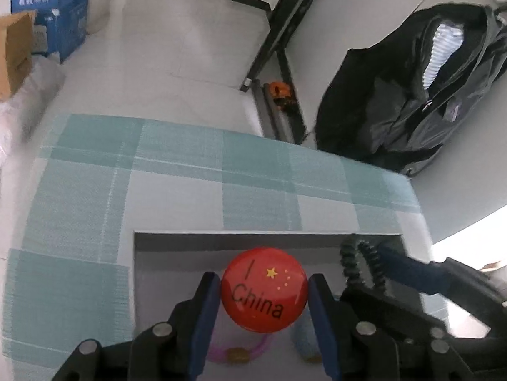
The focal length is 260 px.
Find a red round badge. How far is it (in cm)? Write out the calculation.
Position in the image: (265, 283)
Edges: (264, 247), (264, 332)
Span in pixels = 332 - 247 = 85 px
True span: about 4.1 cm
Distance from the camera = focal length * true span / span in pixels = 260 * 4.1 / 85 = 12.5 cm
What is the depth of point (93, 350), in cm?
6.1
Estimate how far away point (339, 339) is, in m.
0.073
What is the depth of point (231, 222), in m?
0.193
